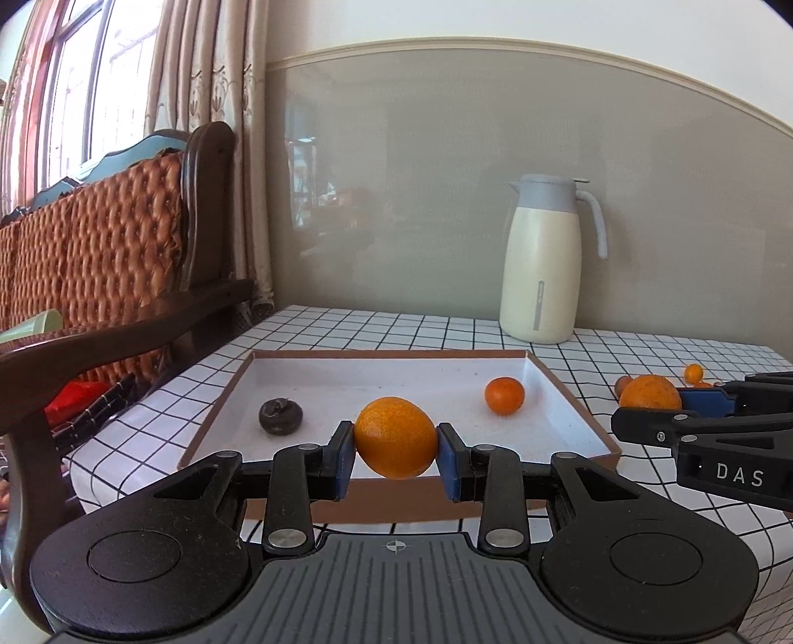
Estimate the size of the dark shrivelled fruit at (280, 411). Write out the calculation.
True span ≈ 3.6 cm
Edges: (280, 397), (280, 436)
Span in pixels = 436 − 397 = 39 px
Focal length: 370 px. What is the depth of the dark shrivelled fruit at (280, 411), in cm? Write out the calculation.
Distance from the camera = focal length × true span / span in pixels = 370 × 3.6 / 39 = 34.2 cm
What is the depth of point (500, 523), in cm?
6.7
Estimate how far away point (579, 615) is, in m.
0.04
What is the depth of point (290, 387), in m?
0.42
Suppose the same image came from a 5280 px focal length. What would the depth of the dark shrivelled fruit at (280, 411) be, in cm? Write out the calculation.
Distance from the camera = focal length × true span / span in pixels = 5280 × 3.6 / 39 = 487.4 cm
